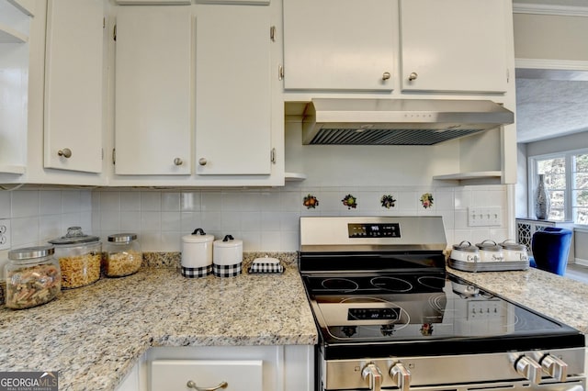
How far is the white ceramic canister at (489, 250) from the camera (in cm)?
138.6
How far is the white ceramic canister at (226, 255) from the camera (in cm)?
128.5
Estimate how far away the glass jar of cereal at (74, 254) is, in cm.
114.8
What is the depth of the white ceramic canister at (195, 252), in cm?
127.5
